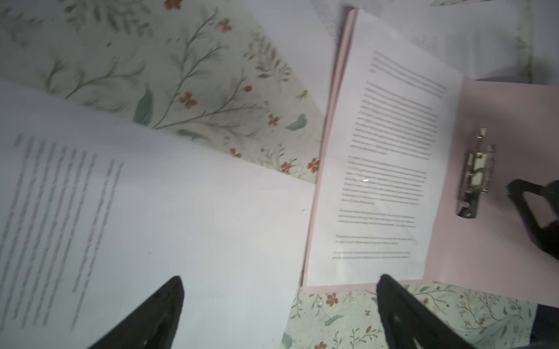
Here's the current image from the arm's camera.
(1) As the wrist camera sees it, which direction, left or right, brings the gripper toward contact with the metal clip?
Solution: right
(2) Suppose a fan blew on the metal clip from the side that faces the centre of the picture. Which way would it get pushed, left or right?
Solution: right
